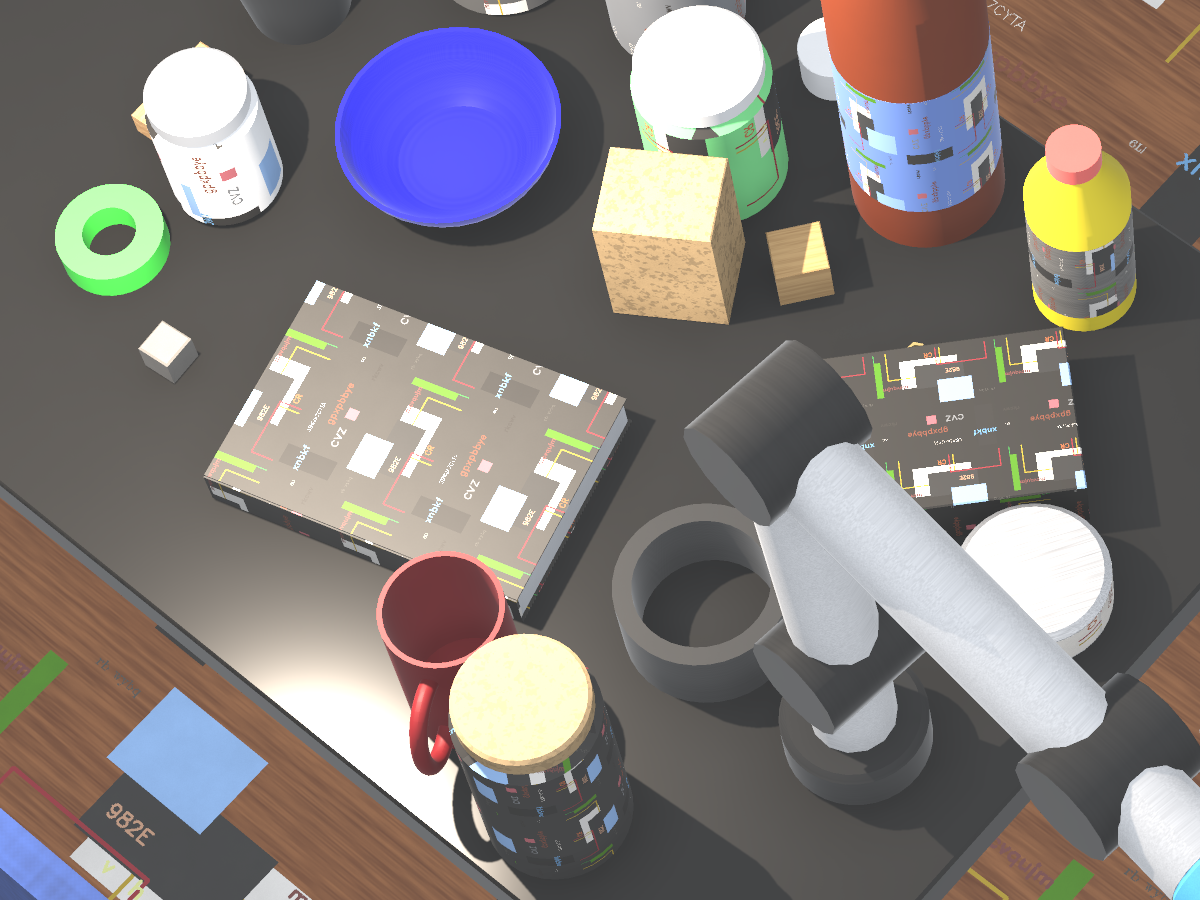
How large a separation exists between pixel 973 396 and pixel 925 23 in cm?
22.6

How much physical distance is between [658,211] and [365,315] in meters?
0.189

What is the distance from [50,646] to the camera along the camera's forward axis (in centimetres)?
345.5

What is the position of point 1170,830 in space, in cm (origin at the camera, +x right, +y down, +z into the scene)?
(26.8, 17.9, 221.5)

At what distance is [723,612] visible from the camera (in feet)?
8.493

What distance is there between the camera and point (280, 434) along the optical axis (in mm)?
2647

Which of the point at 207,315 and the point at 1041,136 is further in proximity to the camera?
the point at 1041,136

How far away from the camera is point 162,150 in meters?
2.684

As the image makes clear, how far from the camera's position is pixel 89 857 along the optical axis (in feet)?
11.060

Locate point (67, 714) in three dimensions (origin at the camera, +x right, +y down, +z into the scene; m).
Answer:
(-0.387, 0.192, 3.427)

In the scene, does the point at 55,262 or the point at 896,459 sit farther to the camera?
the point at 55,262

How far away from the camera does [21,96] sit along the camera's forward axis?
9.214ft

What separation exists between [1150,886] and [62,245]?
96.3 centimetres

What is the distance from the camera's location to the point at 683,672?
253.3 cm

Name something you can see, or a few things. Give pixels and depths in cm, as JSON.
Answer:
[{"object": "book", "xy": [417, 444], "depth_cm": 263.3}, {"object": "block", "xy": [168, 352], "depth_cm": 268.7}]

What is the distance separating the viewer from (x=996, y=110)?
2.619m

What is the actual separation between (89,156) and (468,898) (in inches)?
29.70
